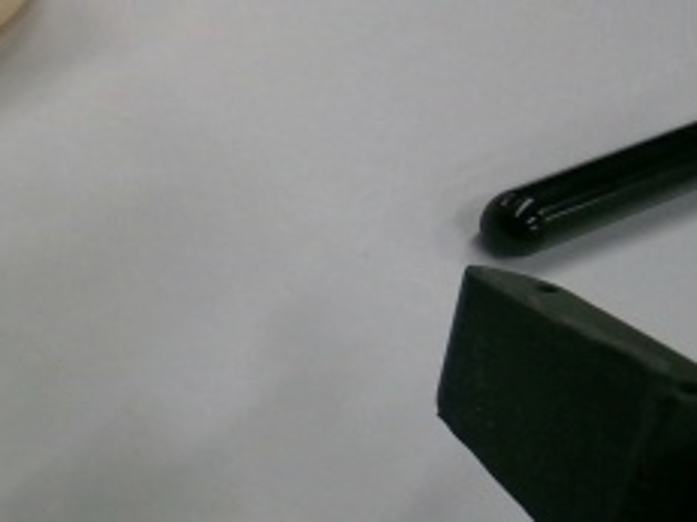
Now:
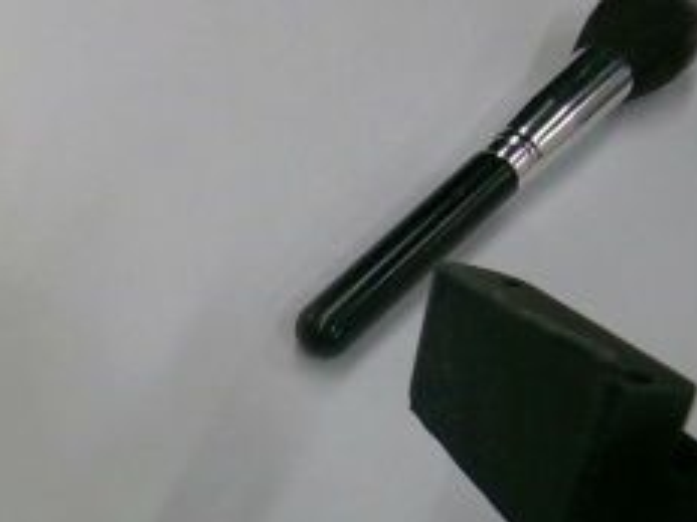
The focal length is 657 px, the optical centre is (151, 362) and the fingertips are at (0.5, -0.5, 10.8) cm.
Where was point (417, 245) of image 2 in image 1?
[633, 185]
